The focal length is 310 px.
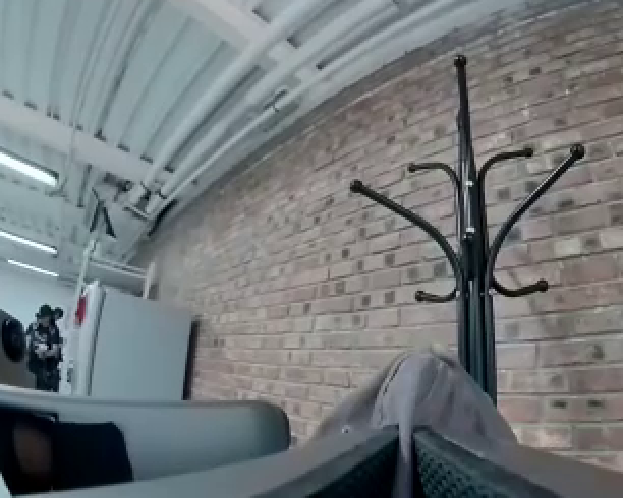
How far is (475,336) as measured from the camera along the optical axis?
37.1cm

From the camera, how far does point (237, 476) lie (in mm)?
68

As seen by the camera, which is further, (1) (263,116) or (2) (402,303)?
(1) (263,116)

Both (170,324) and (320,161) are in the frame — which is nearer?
(320,161)

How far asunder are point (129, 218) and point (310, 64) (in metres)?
2.877

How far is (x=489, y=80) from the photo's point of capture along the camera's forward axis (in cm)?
83.0

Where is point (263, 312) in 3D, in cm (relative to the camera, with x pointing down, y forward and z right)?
(26.7, 133.4, -21.0)

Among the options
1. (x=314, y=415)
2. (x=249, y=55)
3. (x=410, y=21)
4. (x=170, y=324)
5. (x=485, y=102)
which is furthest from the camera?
(x=170, y=324)

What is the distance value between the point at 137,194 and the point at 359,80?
2.262m

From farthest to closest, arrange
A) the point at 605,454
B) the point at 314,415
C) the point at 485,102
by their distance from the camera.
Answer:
the point at 314,415 → the point at 485,102 → the point at 605,454

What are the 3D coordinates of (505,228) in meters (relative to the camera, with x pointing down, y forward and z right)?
(-0.034, 0.385, 0.279)

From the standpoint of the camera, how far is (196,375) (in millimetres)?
1704

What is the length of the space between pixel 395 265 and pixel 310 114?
1.122 meters

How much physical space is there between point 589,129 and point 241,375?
1552mm

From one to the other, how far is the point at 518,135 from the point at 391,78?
715mm

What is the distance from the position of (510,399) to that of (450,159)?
69.2cm

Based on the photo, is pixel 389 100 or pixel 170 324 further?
pixel 170 324

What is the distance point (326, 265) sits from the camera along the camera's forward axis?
1.110m

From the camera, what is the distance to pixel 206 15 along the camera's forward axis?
139.7 centimetres

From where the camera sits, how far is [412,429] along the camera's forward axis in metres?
0.098

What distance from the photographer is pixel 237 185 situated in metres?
2.043

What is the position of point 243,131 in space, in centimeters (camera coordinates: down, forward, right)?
(-70.4, 185.6, -42.6)

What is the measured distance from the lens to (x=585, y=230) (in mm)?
495
